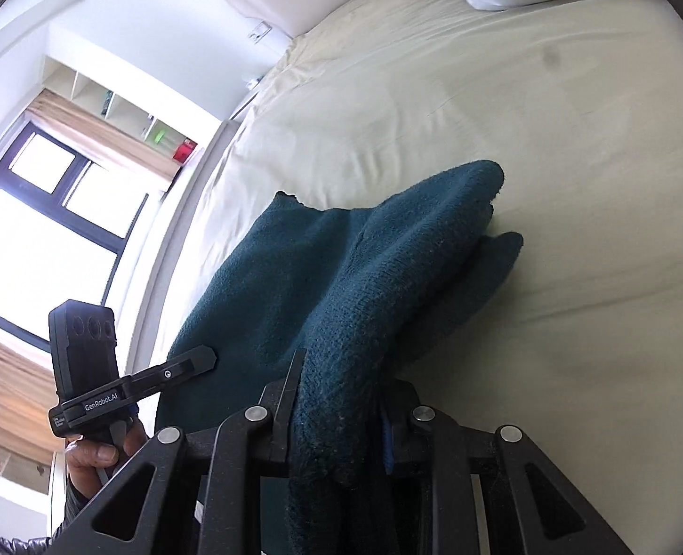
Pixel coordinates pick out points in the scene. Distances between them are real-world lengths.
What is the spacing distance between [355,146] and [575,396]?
0.346 metres

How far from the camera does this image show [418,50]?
1.229 ft

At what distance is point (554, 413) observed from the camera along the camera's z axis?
0.375ft

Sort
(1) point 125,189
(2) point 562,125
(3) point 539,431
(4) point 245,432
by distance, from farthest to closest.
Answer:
(1) point 125,189, (2) point 562,125, (3) point 539,431, (4) point 245,432

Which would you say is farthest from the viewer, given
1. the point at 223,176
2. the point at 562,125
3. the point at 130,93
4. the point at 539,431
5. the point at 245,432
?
the point at 130,93

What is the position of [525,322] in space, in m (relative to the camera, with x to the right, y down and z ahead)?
(0.110, 0.026, 0.148)

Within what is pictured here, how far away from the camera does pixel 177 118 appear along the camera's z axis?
193.9 centimetres

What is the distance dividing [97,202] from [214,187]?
8.325 ft

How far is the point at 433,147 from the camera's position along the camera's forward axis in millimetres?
258

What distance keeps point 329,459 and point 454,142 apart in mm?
275

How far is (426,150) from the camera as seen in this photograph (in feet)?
0.861

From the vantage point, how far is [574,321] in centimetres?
12.8

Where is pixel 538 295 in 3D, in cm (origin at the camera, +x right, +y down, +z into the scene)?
(12.1, 1.0, 14.9)

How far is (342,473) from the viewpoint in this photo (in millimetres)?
68

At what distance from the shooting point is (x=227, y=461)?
5.4 centimetres

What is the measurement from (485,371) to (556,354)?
45 mm

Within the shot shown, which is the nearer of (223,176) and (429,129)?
(429,129)

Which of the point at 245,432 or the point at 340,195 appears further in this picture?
the point at 340,195

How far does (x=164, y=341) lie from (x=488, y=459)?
58.4 centimetres

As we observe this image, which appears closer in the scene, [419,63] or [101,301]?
[419,63]

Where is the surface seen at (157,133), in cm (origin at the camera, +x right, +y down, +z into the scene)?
(-180.9, -144.0, 219.6)

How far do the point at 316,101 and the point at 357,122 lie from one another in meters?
0.218

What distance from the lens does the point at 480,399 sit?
14.6 centimetres
